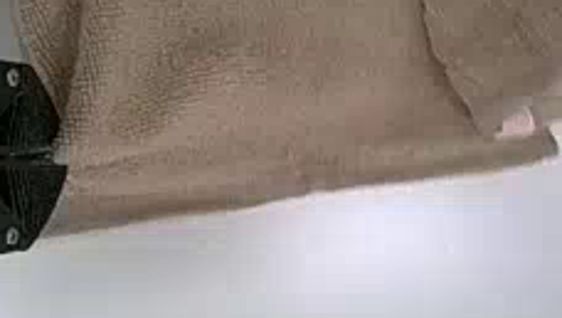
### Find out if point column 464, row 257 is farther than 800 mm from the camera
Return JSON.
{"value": false}

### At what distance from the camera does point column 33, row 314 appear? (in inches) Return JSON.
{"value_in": 9.7}

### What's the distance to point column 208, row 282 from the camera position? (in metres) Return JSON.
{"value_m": 0.284}

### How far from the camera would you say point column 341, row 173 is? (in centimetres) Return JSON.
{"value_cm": 28.7}

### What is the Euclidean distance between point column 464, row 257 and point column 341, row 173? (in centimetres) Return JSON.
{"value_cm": 13.6}

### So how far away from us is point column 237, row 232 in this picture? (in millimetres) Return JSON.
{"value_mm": 282}

